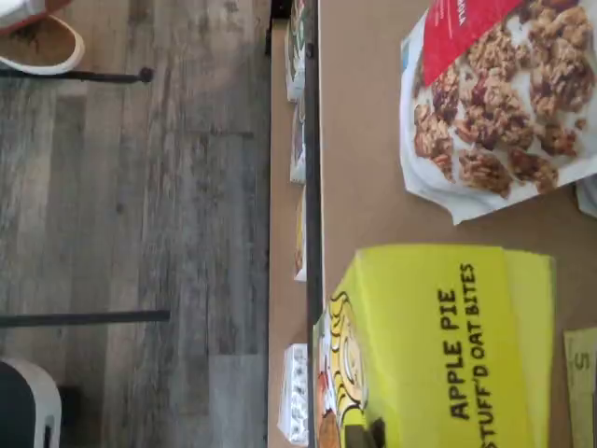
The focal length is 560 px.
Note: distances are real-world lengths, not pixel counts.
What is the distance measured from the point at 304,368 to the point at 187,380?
30.7 cm

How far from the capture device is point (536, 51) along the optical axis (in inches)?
8.38

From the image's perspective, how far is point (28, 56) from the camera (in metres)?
1.018

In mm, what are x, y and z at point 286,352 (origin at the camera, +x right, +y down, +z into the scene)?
(-30, 183, 870)

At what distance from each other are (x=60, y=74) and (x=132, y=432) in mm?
674

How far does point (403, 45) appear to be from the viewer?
0.332m

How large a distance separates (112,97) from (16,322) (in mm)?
445

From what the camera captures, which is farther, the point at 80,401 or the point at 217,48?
the point at 217,48

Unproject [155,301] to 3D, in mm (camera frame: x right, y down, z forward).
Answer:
(-266, 117, 990)

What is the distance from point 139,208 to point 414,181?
0.810m

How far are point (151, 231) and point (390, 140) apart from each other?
0.772 meters

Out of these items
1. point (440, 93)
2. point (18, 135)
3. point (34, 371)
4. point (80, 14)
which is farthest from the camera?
point (80, 14)

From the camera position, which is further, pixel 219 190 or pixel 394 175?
pixel 219 190

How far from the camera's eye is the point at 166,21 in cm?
113.8

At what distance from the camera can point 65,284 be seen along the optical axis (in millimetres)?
982

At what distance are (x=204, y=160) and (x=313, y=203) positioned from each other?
30.06 inches

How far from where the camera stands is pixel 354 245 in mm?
307

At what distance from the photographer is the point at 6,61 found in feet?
3.332

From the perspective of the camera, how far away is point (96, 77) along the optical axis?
1.088 meters

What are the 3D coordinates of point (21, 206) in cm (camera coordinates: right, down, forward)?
(-50.7, -4.9, 100.9)

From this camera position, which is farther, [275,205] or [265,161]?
[265,161]

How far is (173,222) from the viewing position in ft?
3.378

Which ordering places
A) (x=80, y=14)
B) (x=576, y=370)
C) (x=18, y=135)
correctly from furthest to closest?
(x=80, y=14), (x=18, y=135), (x=576, y=370)
